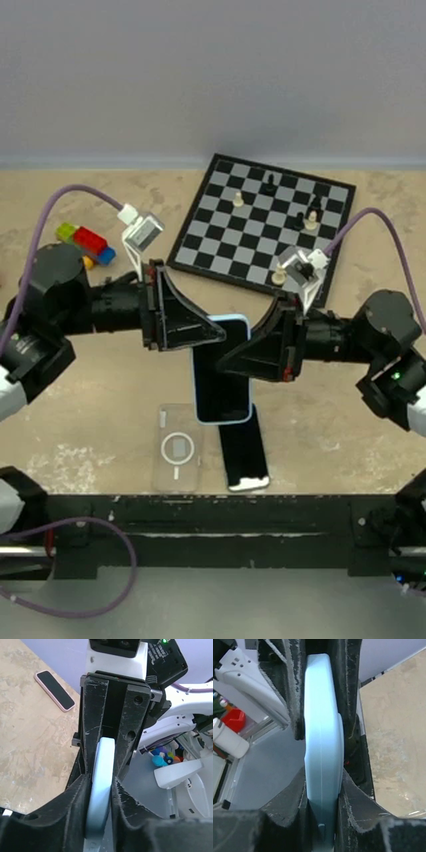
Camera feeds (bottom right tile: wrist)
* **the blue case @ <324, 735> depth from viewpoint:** 3.2 in.
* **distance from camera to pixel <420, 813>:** 15.2 in.
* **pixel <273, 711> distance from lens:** 32.4 in.
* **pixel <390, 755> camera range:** 19.4 in.
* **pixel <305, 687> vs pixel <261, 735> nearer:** Pixel <305, 687>.
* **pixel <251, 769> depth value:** 33.7 in.
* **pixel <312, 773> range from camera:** 3.4 in.
